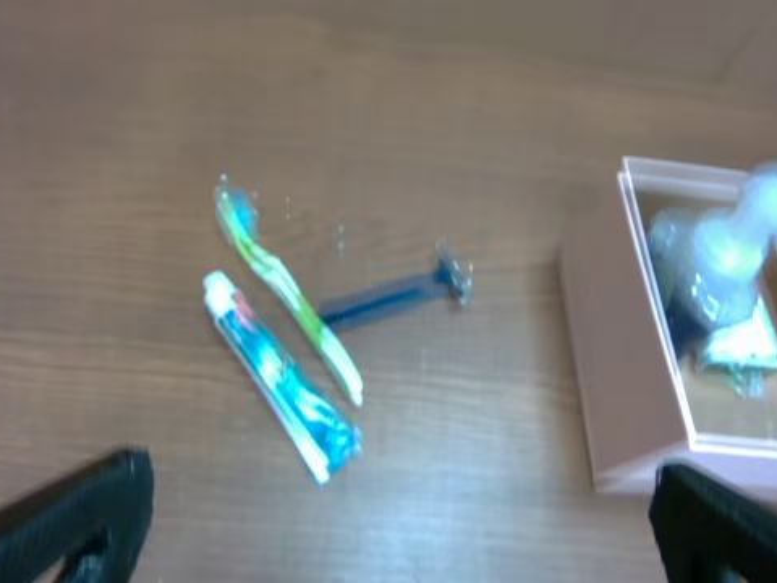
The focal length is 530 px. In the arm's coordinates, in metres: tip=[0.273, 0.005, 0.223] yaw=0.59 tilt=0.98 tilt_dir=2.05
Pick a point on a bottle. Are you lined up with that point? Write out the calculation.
Bottle: at (711, 245)
Spot straight below the gripper: (332, 554)
Error right in the image: about 0.188 m
Error up in the image: about 0.145 m
Image right, in the arm's axes = (cos(yaw), sin(yaw)) = (cos(0.59), sin(0.59)) = (0.831, 0.556)
Image up, in the arm's axes = (-sin(yaw), cos(yaw)) = (-0.556, 0.831)
Move = error right * image right + error up * image up = 0.188 * (0.831, 0.556) + 0.145 * (-0.556, 0.831) = (0.076, 0.225) m
Target = tip + move = (0.273, 0.005) + (0.076, 0.225) = (0.349, 0.230) m
Distance to move = sqrt(0.076^2 + 0.225^2) = 0.237 m
Lined up (within 0.02 m)? 0.237 >= 0.02, so no
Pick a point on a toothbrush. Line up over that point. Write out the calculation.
Toothbrush: at (237, 211)
Spot straight below the gripper: (332, 554)
Error right in the image: about -0.088 m
Error up in the image: about 0.236 m
Image right, in the arm's axes = (cos(yaw), sin(yaw)) = (cos(0.59), sin(0.59)) = (0.831, 0.556)
Image up, in the arm's axes = (-sin(yaw), cos(yaw)) = (-0.556, 0.831)
Move = error right * image right + error up * image up = -0.088 * (0.831, 0.556) + 0.236 * (-0.556, 0.831) = (-0.204, 0.147) m
Target = tip + move = (0.273, 0.005) + (-0.204, 0.147) = (0.069, 0.152) m
Distance to move = sqrt((-0.204)^2 + 0.147^2) = 0.251 m
Already lined up (within 0.02 m)? 0.251 >= 0.02, so no
